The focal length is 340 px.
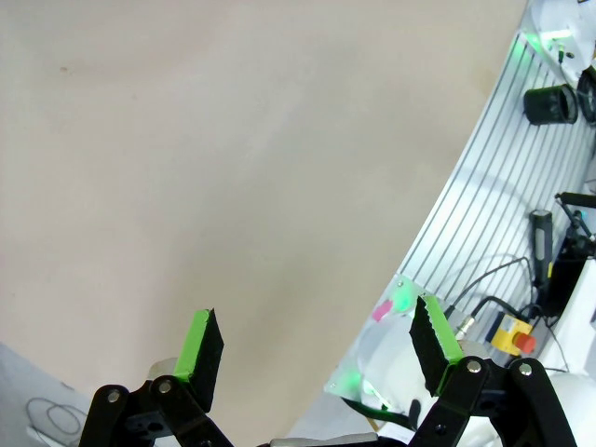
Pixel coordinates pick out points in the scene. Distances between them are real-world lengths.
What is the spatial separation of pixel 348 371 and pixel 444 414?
0.52m

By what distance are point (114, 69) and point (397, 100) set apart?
30.5 cm

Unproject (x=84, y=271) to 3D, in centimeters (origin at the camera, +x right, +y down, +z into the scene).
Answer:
(-22.4, 4.5, 30.3)

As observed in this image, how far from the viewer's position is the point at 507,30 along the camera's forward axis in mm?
371

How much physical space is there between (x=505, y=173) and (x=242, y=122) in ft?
1.72

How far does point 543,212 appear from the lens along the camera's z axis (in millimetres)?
584

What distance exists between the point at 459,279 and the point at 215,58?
1.780ft

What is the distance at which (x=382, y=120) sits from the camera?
34.9 centimetres

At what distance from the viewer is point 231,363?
35.5 centimetres

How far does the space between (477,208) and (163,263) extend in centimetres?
53.0

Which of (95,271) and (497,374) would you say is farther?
(95,271)

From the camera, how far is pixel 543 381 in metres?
0.07

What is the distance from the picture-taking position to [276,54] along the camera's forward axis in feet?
1.03

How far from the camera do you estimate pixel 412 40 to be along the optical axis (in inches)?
13.44

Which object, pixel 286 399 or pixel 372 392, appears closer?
pixel 286 399

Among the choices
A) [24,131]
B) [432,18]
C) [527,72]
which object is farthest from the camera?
[527,72]

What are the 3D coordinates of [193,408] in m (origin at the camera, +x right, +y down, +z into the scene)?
(-0.029, 0.049, 0.081)

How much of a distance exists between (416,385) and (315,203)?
0.28 metres

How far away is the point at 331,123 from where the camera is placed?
337 mm

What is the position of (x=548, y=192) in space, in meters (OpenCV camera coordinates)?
(0.563, -0.081, 0.612)

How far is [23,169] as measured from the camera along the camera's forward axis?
270mm

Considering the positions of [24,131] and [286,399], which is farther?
[286,399]

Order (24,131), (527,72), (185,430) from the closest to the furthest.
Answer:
(185,430) < (24,131) < (527,72)
